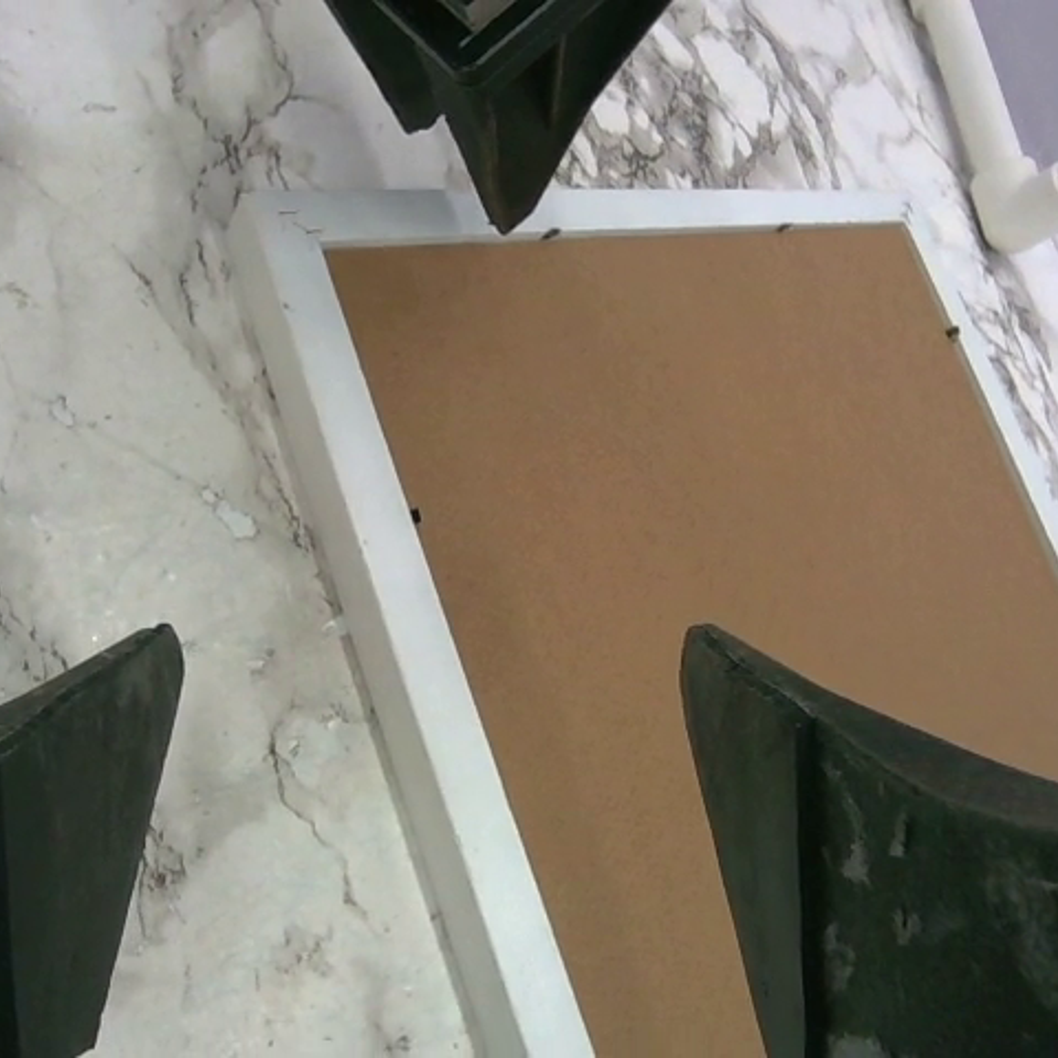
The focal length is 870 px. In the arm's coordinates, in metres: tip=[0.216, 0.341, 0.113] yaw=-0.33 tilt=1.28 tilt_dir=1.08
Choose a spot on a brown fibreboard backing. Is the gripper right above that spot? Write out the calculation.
Brown fibreboard backing: pixel (657, 435)
Spot straight below the gripper: (272, 729)
Error right in the image: about 0.122 m
Error up in the image: about 0.105 m
Image right, in the arm's axes = (cos(yaw), sin(yaw)) = (cos(-0.33), sin(-0.33)) = (0.946, -0.324)
Image up, in the arm's axes = (-sin(yaw), cos(yaw)) = (0.324, 0.946)
Move = error right * image right + error up * image up = 0.122 * (0.946, -0.324) + 0.105 * (0.324, 0.946) = (0.149, 0.060) m
Goal = tip + move = (0.216, 0.341) + (0.149, 0.060) = (0.365, 0.401) m
Length of the move = sqrt(0.149^2 + 0.060^2) = 0.161 m
Lined up (within 0.02 m)? 0.161 >= 0.02, so no
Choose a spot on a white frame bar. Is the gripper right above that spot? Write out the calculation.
White frame bar: pixel (505, 959)
Spot straight below the gripper: (272, 729)
Error right in the image: about 0.059 m
Error up in the image: about -0.058 m
Image right, in the arm's axes = (cos(yaw), sin(yaw)) = (cos(-0.33), sin(-0.33)) = (0.946, -0.324)
Image up, in the arm's axes = (-sin(yaw), cos(yaw)) = (0.324, 0.946)
Move = error right * image right + error up * image up = 0.059 * (0.946, -0.324) + (-0.058) * (0.324, 0.946) = (0.037, -0.074) m
Goal = tip + move = (0.216, 0.341) + (0.037, -0.074) = (0.253, 0.267) m
Length of the move = sqrt(0.037^2 + (-0.074)^2) = 0.083 m
Lined up (within 0.02 m)? 0.083 >= 0.02, so no
